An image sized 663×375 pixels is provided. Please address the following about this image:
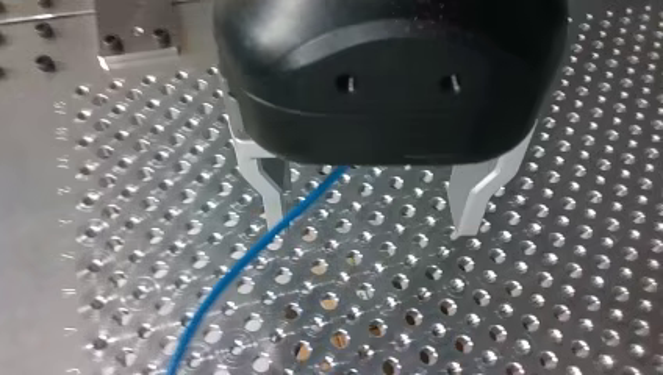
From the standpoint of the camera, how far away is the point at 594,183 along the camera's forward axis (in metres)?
0.304

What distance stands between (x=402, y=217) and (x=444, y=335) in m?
0.069

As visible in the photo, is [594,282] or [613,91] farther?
[613,91]

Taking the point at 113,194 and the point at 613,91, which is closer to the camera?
the point at 113,194

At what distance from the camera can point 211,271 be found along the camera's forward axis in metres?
0.248

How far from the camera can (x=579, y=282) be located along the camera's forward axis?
26.9 centimetres

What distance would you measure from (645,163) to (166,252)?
1.005 ft

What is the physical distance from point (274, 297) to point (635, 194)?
0.236 meters

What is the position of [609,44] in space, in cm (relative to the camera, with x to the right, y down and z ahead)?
(21.2, -12.3, 37.1)

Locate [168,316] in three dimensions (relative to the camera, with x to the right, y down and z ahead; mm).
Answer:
(-83, 56, 235)

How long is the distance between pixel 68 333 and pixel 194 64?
18.0 cm

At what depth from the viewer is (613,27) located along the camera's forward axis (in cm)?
38.2

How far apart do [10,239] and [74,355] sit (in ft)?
0.240

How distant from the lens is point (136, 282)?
0.241 meters

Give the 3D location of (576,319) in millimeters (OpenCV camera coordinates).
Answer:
(129, 63, 258)

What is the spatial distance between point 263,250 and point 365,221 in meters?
0.060

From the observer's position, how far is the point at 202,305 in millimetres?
239

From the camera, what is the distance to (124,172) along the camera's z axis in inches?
10.66

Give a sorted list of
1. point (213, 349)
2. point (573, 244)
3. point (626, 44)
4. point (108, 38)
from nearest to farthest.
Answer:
point (213, 349) → point (573, 244) → point (108, 38) → point (626, 44)

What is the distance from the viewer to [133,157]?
0.277 meters

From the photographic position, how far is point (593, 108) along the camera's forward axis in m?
0.336

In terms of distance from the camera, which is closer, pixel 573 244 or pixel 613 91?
pixel 573 244

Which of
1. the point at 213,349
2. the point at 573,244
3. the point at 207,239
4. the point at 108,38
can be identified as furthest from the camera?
the point at 108,38
